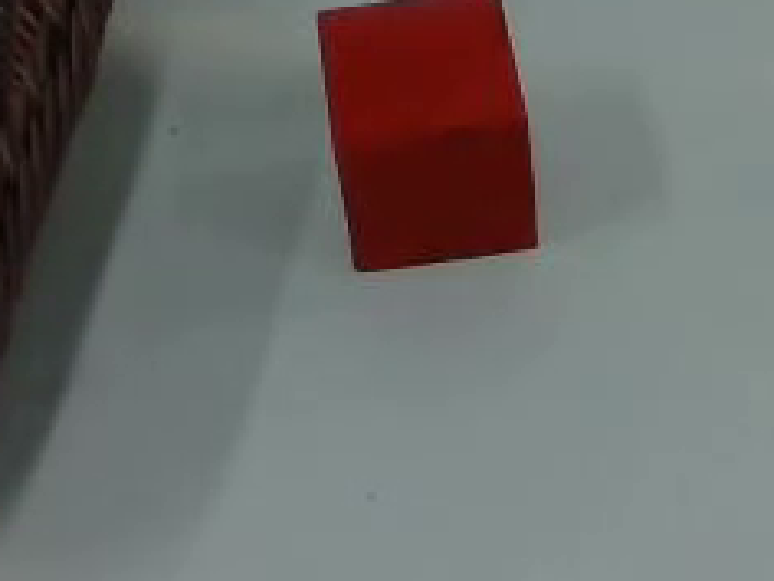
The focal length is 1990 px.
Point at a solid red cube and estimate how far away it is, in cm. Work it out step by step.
Position in the image: (421, 80)
Edge pixels: (412, 2), (446, 256)
Size in the image = √((446 − 412)² + (256 − 2)²) = 256 px
True size ≈ 6.5 cm
Depth = focal length × true size / size in the image = 1990 × 6.5 / 256 = 50.5 cm
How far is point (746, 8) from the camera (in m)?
0.574
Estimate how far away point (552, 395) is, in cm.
48.7
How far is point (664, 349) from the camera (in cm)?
49.4
